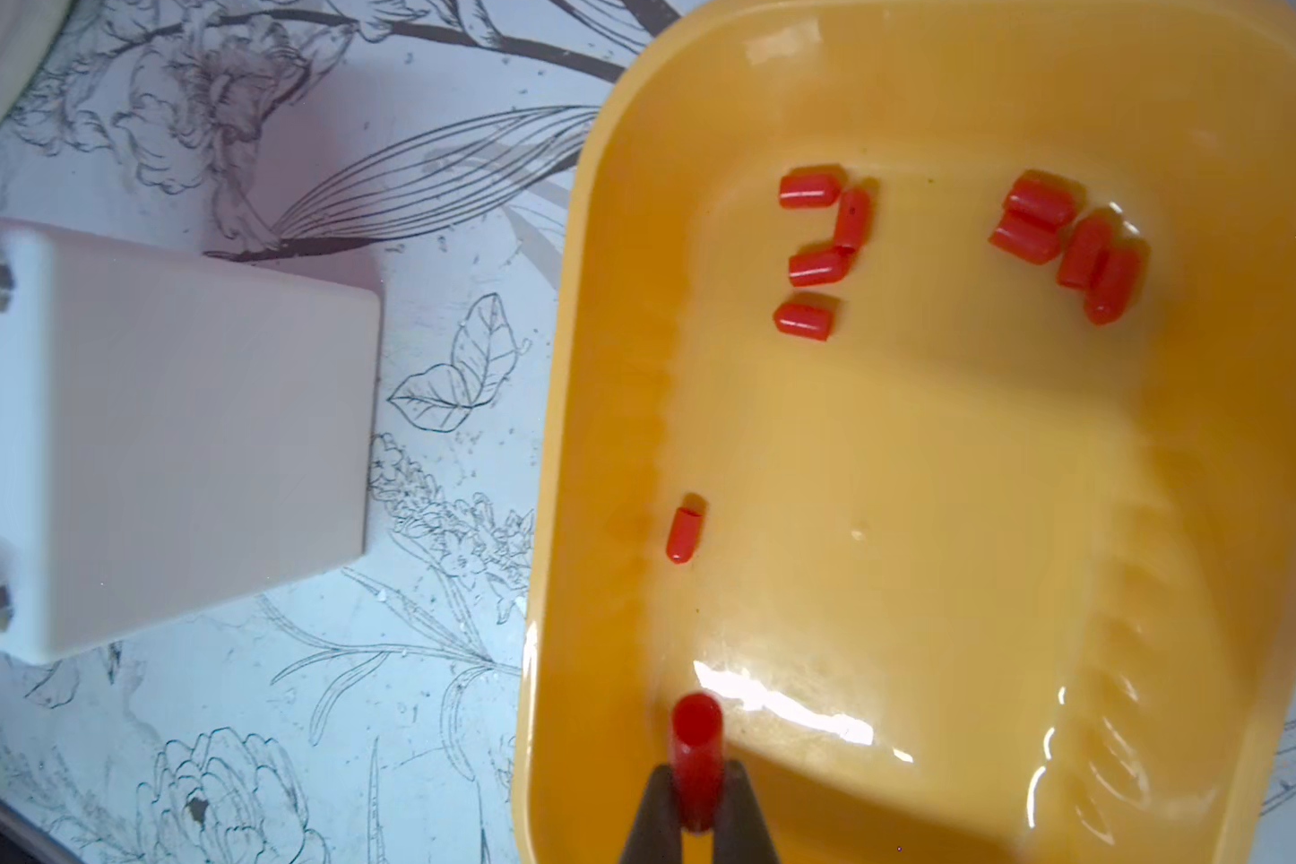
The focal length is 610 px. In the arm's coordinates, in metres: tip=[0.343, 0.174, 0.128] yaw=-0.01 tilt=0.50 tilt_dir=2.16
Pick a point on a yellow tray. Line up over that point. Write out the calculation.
Yellow tray: pixel (988, 610)
Going straight down, the gripper lands at: (696, 802)
Gap right in the picture ≈ 0.059 m
Gap up in the picture ≈ 0.001 m
Picture right, in the arm's axes = (cos(yaw), sin(yaw)) = (cos(-0.01), sin(-0.01)) = (1.000, -0.010)
Picture up, in the arm's axes = (-sin(yaw), cos(yaw)) = (0.010, 1.000)
Move = gap right × picture right + gap up × picture up = 0.059 × (1.000, -0.010) + 0.001 × (0.010, 1.000) = (0.059, 0.000) m
Target = tip + move = (0.343, 0.174) + (0.059, 0.000) = (0.402, 0.174) m
Distance to move = √(0.059² + 0.000²) = 0.059 m
Lined up before moving (within 0.02 m)? 0.059 ≥ 0.02, so no
